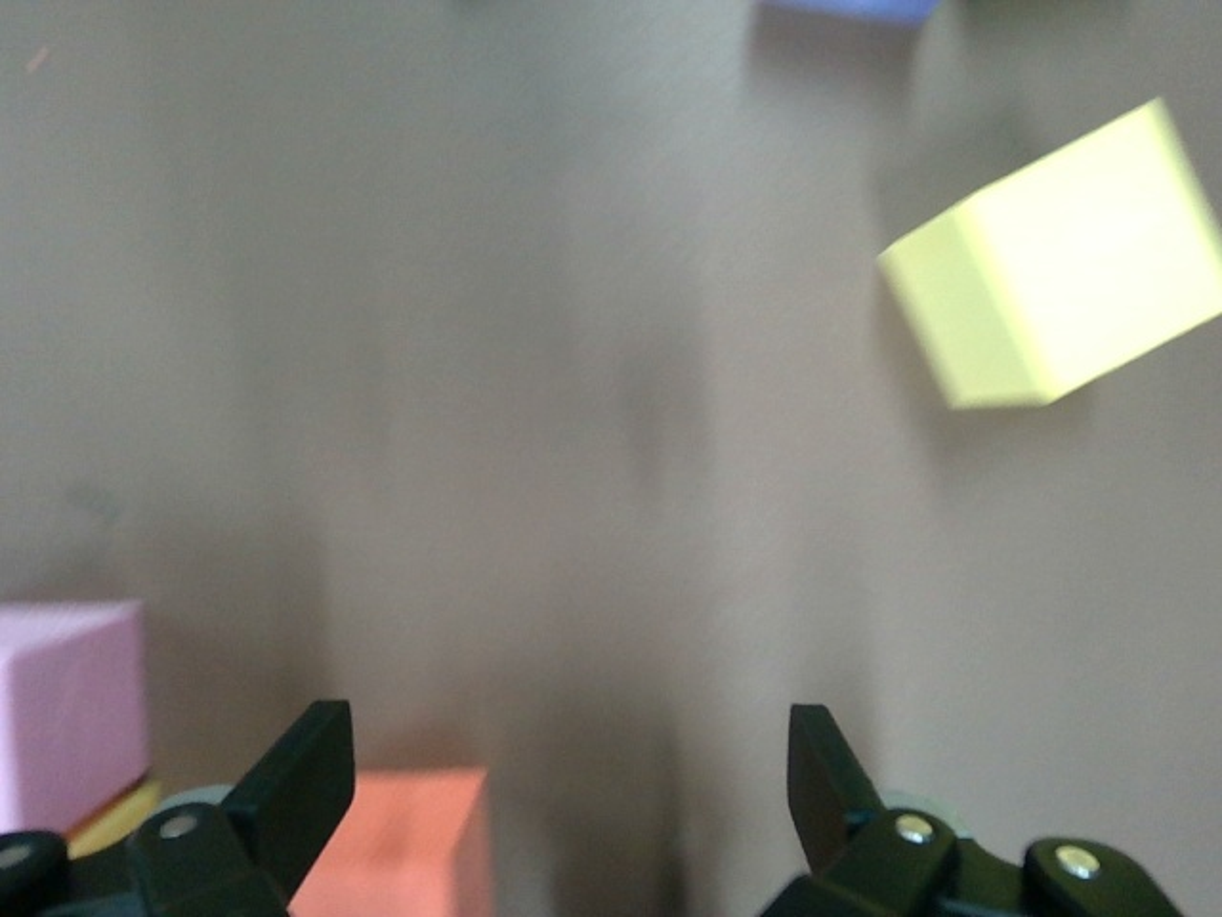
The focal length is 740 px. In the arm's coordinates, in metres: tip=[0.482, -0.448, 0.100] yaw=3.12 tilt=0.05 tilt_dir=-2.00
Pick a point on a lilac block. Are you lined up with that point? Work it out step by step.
Lilac block: at (73, 726)
Where the gripper would land: (583, 625)
Error right in the picture ~ -0.164 m
Error up in the picture ~ -0.022 m
Picture right, in the arm's axes = (cos(yaw), sin(yaw)) = (cos(3.12), sin(3.12)) = (-1.000, 0.022)
Picture up, in the arm's axes = (-sin(yaw), cos(yaw)) = (-0.022, -1.000)
Move = error right * picture right + error up * picture up = -0.164 * (-1.000, 0.022) + (-0.022) * (-0.022, -1.000) = (0.164, 0.018) m
New position = tip + move = (0.482, -0.448) + (0.164, 0.018) = (0.646, -0.430) m
Distance to move = sqrt(0.164**2 + 0.018**2) = 0.165 m
Lined up (within 0.02 m)? 0.165 >= 0.02, so no
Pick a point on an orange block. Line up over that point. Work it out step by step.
Orange block: at (409, 851)
Where the gripper would land: (583, 625)
Error right in the picture ~ -0.051 m
Error up in the picture ~ -0.051 m
Picture right, in the arm's axes = (cos(yaw), sin(yaw)) = (cos(3.12), sin(3.12)) = (-1.000, 0.022)
Picture up, in the arm's axes = (-sin(yaw), cos(yaw)) = (-0.022, -1.000)
Move = error right * picture right + error up * picture up = -0.051 * (-1.000, 0.022) + (-0.051) * (-0.022, -1.000) = (0.052, 0.050) m
New position = tip + move = (0.482, -0.448) + (0.052, 0.050) = (0.534, -0.398) m
Distance to move = sqrt(0.052**2 + 0.050**2) = 0.072 m
Lined up to begin with (within 0.02 m)? 0.072 >= 0.02, so no
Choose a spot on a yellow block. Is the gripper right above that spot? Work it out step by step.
Yellow block: at (1079, 262)
Where the gripper would land: (583, 625)
Error right in the picture ~ 0.144 m
Error up in the picture ~ 0.116 m
Picture right, in the arm's axes = (cos(yaw), sin(yaw)) = (cos(3.12), sin(3.12)) = (-1.000, 0.022)
Picture up, in the arm's axes = (-sin(yaw), cos(yaw)) = (-0.022, -1.000)
Move = error right * picture right + error up * picture up = 0.144 * (-1.000, 0.022) + 0.116 * (-0.022, -1.000) = (-0.147, -0.113) m
New position = tip + move = (0.482, -0.448) + (-0.147, -0.113) = (0.335, -0.561) m
Distance to move = sqrt((-0.147)**2 + (-0.113)**2) = 0.185 m
Lined up (within 0.02 m)? 0.185 >= 0.02, so no
